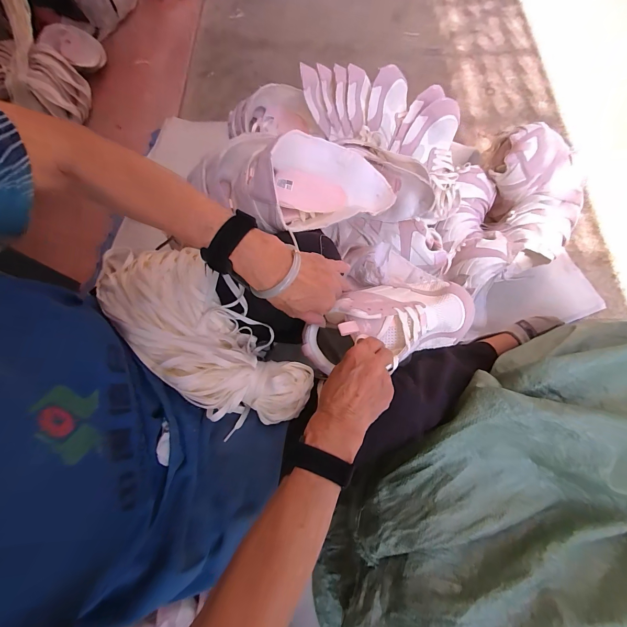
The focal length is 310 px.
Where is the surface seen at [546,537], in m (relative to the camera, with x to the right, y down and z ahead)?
(0.323, 0.310, 0.426)

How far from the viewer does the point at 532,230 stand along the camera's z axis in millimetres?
716

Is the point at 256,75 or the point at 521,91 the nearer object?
the point at 521,91

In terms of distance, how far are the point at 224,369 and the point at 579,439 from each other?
1.561 ft

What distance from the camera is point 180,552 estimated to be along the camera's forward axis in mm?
324

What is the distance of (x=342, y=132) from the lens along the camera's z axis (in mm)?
637

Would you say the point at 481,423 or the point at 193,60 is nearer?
the point at 481,423

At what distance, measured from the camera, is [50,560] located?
19.5 cm

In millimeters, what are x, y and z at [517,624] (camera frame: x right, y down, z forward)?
(255, 388, 383)

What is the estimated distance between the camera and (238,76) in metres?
1.205

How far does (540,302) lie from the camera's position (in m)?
0.790

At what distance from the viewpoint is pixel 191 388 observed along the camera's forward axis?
1.131 ft

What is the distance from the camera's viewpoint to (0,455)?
0.647 ft

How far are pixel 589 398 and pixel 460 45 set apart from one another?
53.90 inches

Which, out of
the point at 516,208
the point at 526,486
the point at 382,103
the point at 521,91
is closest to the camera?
the point at 526,486

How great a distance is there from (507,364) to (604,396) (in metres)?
0.129

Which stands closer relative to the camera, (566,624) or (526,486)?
(566,624)

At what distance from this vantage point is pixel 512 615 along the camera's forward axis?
388 mm

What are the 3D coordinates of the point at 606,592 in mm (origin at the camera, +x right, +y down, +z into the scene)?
(368, 350, 385)

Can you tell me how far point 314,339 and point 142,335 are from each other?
0.206m

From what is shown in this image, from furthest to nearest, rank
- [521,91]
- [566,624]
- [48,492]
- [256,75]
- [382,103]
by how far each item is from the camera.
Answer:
1. [256,75]
2. [521,91]
3. [382,103]
4. [566,624]
5. [48,492]

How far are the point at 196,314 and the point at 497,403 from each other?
42.8cm

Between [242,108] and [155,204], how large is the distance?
25.52 inches
